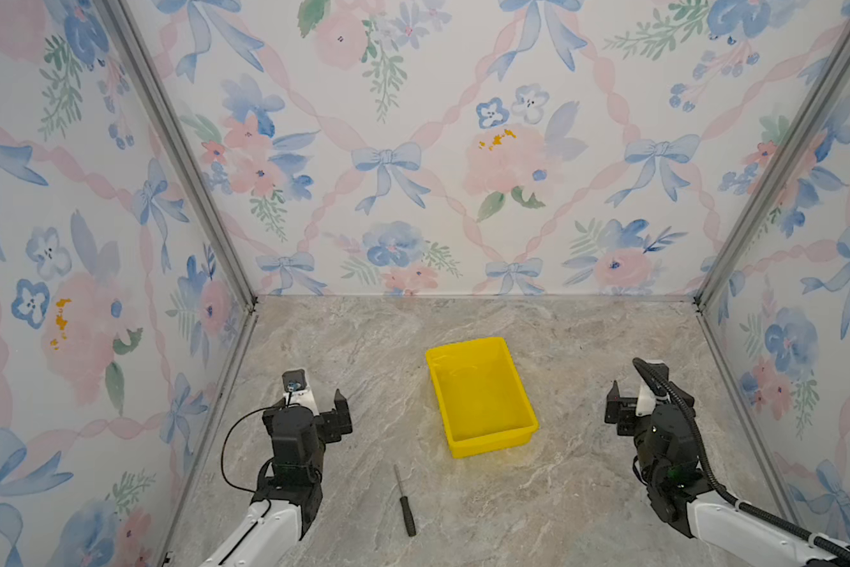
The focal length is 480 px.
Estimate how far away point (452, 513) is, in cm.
88.5
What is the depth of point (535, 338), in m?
1.149
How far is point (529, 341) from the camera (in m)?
1.140
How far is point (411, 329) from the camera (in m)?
1.166
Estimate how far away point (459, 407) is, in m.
1.020
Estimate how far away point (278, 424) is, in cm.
66.4
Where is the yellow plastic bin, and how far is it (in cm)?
(491, 411), 100.1 cm
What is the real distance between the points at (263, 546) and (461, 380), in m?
0.614
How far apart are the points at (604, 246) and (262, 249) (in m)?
0.823
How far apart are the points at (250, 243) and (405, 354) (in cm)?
45.6
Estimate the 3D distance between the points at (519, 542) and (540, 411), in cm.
27.9
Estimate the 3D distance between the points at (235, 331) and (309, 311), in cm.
20.3
